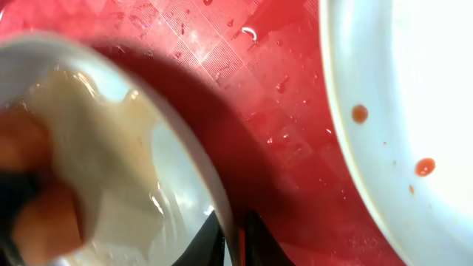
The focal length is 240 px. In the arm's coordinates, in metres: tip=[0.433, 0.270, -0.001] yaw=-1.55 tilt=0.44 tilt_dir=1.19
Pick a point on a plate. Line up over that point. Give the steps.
Plate: at (400, 111)
Going straight down, the gripper lands at: (233, 220)
Gap right in the picture ≈ 0.049 m
Gap up in the picture ≈ 0.047 m
Picture right, in the arm's axes = (cos(yaw), sin(yaw)) = (cos(-1.55), sin(-1.55)) = (0.021, -1.000)
Picture up, in the arm's axes = (-sin(yaw), cos(yaw)) = (1.000, 0.021)
Move = gap right × picture right + gap up × picture up = 0.049 × (0.021, -1.000) + 0.047 × (1.000, 0.021) = (0.048, -0.048) m
Goal = tip + move = (0.433, 0.270) + (0.048, -0.048) = (0.481, 0.222) m
Length of the move = √(0.048² + (-0.048)²) = 0.068 m
Lined up already (within 0.02 m)? 0.068 ≥ 0.02, so no
